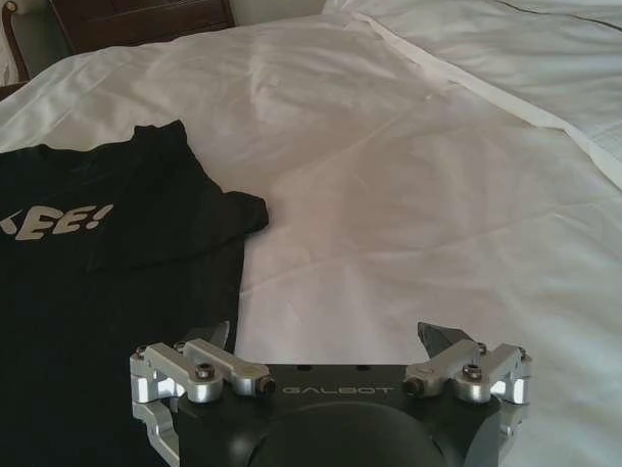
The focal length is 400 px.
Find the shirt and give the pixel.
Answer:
[86, 267]

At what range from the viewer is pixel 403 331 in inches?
10.67

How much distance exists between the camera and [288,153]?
516 mm

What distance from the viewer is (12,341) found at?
1.014 ft

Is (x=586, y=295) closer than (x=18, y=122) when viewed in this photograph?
Yes

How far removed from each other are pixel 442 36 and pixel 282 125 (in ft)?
1.172

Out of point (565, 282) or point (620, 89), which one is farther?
point (620, 89)

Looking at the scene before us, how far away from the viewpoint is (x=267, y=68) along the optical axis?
818 mm

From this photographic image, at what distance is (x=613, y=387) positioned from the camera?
0.226m

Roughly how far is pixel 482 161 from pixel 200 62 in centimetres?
82.5

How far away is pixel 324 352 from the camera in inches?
10.55

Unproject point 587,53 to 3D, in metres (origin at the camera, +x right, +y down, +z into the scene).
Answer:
(0.327, -0.212, 0.475)

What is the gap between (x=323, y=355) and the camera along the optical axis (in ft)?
0.874

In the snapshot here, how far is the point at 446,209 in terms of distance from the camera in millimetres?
356

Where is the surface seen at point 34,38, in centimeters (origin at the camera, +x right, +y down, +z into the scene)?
(-179.3, -126.6, 255.3)

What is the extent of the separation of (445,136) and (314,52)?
0.511 meters

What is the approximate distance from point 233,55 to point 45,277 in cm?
81.9

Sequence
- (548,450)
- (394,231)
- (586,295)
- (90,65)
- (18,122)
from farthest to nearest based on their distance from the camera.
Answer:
(90,65) > (18,122) > (394,231) > (586,295) > (548,450)
